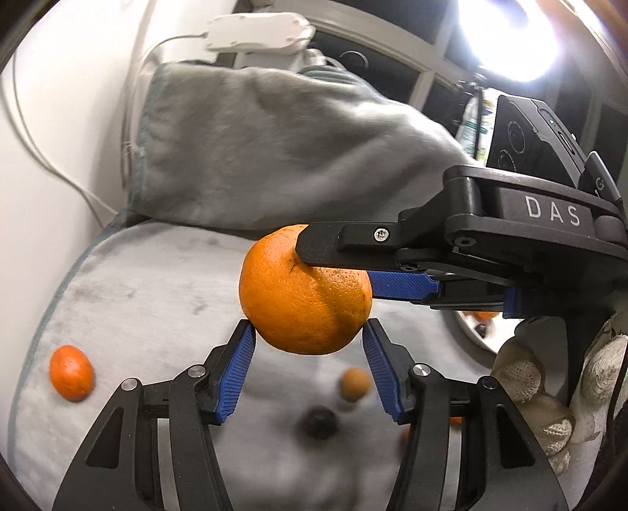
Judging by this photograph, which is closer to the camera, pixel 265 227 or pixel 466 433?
pixel 466 433

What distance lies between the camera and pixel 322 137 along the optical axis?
0.22 metres

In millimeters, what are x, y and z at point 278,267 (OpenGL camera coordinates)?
(-13, -3, -103)

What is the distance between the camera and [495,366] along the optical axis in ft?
0.29

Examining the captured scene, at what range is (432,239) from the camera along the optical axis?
0.06m

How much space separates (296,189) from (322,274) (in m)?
0.17

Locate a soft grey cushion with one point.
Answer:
(157, 283)

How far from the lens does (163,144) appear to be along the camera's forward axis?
0.20 meters

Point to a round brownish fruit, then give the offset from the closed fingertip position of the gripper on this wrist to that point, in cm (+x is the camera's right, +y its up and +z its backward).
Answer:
(354,384), offset (3.5, -6.0, -3.6)

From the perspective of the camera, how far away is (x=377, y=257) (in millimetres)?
83

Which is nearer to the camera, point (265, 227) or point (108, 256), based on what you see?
point (108, 256)

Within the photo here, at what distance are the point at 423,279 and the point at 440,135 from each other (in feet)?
0.75

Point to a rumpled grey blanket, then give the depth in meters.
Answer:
[275, 149], 0.232 meters

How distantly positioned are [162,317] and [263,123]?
209mm

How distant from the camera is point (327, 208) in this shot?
0.907 ft

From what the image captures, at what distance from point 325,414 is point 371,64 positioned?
1195mm

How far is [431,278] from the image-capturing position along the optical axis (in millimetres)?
137

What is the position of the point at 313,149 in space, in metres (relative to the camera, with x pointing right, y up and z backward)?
(0.004, 0.115, -0.232)

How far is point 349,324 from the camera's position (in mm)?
106

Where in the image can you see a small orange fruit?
[72, 372]

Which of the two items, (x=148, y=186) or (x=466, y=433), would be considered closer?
(x=466, y=433)
